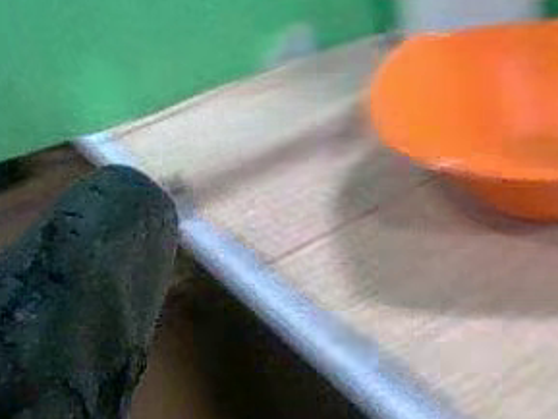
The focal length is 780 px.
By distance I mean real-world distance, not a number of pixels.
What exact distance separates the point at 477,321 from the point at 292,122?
9.02 inches

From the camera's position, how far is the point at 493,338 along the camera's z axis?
0.309 meters

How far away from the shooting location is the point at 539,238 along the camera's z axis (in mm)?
357

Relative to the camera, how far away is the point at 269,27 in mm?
581

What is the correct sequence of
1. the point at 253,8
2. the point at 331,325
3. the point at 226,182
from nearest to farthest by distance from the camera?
the point at 331,325 → the point at 226,182 → the point at 253,8

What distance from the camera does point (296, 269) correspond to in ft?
1.232

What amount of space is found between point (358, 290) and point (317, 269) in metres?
0.027

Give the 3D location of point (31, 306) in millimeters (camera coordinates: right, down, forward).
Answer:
(-21, 8, 72)

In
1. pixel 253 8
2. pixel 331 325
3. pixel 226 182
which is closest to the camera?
pixel 331 325

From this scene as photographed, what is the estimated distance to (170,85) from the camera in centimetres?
57.4

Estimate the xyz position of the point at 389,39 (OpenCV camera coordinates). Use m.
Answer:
(0.086, -0.132, 0.597)

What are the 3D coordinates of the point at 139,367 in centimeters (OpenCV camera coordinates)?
(-1.5, 1.7, 9.0)

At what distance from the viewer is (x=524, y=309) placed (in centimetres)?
31.9

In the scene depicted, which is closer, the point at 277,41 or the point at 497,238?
the point at 497,238

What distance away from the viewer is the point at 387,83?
415 mm

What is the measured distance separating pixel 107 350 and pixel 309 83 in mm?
488

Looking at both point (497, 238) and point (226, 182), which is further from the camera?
point (226, 182)

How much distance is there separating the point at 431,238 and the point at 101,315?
1.012ft

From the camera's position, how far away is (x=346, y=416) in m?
0.309

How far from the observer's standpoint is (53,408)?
2.82 inches

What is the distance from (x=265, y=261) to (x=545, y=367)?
0.148 m

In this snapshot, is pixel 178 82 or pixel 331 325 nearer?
pixel 331 325

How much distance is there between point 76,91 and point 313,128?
0.569 feet
